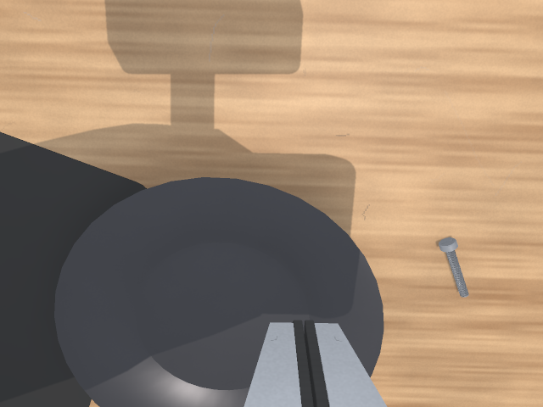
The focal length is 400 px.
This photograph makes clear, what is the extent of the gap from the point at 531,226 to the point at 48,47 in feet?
0.713

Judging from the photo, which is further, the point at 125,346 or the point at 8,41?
the point at 125,346

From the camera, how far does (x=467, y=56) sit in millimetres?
155

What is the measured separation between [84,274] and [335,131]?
0.408 feet

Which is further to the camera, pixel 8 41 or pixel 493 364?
pixel 493 364

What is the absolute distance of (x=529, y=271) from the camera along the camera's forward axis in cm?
18.5

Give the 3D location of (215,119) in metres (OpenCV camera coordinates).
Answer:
(-0.023, -0.035, 0.163)

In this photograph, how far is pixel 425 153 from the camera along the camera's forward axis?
6.58 inches

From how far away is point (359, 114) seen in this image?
0.532 feet

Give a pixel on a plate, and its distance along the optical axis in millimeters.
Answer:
(204, 292), 185 millimeters

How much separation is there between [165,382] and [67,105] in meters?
0.139

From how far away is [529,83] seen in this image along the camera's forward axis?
6.21 inches

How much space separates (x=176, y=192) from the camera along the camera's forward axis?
15.9 centimetres

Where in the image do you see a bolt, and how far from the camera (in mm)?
[454,264], 178 mm

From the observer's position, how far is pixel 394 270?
0.608ft

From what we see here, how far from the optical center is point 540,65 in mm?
156

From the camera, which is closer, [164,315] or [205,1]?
[205,1]

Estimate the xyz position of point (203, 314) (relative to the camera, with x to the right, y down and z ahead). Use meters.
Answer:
(-0.033, 0.053, 0.189)

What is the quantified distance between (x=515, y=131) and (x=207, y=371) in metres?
0.180
